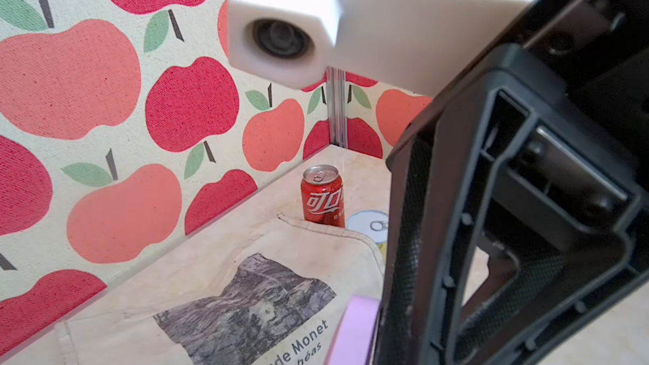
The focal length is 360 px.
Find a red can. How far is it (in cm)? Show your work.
Location: (320, 182)
Edge pixels: (320, 165), (324, 224)
Size in the image = sqrt((324 - 320)^2 + (224 - 165)^2) = 59 px
Real size ≈ 8.4 cm
Distance = focal length * real size / size in the image = 360 * 8.4 / 59 = 51.3 cm
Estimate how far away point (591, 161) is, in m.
0.093
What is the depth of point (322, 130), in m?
0.924
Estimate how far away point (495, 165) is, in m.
0.092
